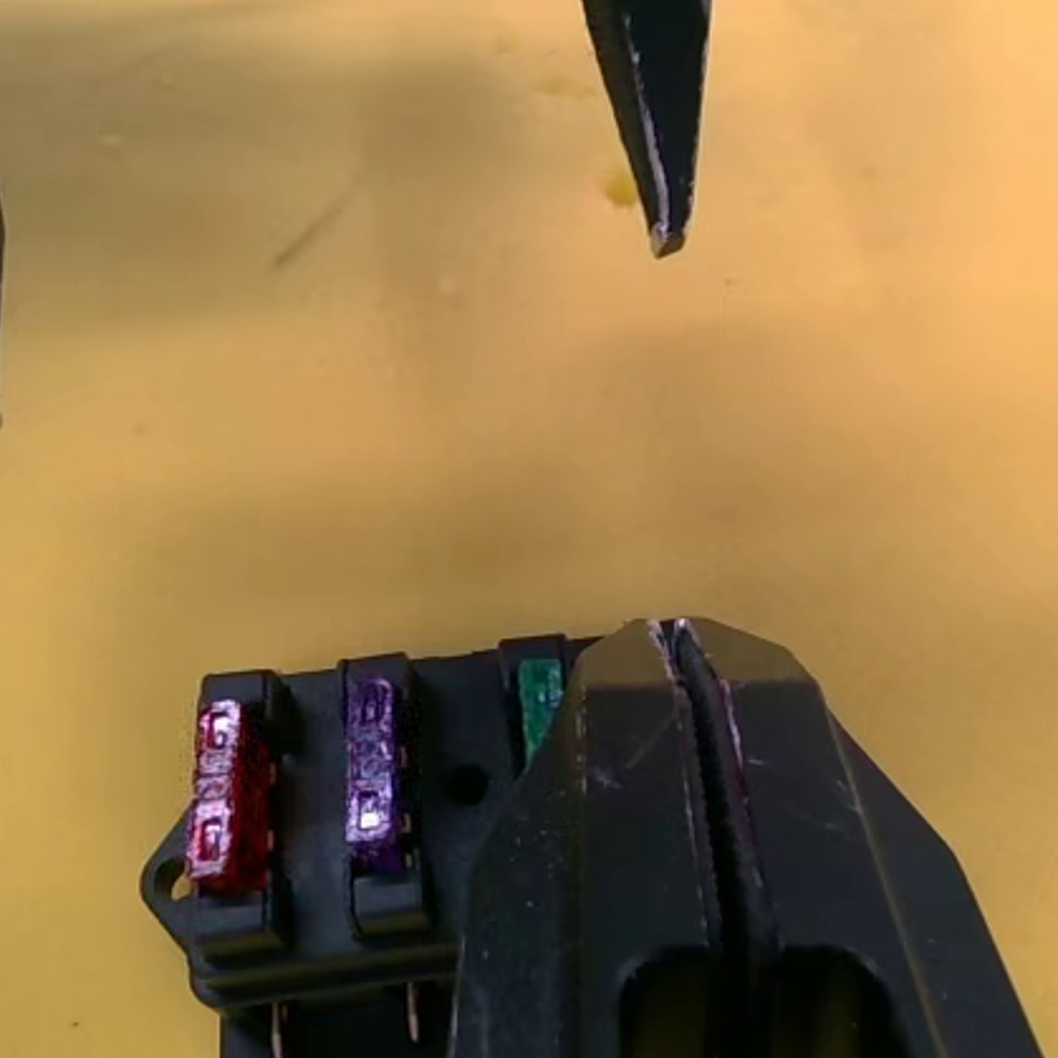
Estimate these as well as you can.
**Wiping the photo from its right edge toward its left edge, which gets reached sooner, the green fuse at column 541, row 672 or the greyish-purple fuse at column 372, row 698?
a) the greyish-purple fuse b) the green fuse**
b) the green fuse

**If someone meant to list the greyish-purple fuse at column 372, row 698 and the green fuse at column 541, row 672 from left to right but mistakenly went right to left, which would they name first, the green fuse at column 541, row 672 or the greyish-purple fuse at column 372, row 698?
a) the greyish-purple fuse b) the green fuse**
b) the green fuse

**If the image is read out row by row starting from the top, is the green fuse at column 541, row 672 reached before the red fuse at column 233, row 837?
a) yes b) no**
a) yes

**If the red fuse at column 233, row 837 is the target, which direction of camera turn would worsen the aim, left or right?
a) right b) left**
a) right

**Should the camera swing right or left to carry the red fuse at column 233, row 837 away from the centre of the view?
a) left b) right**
b) right

